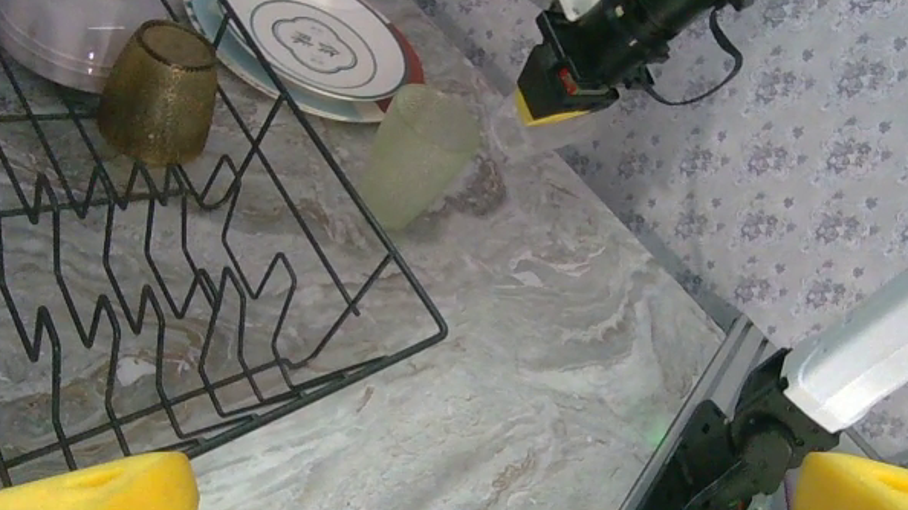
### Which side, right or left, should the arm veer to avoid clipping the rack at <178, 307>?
right

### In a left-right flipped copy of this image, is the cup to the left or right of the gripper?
right

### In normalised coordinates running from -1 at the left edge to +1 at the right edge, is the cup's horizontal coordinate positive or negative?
negative

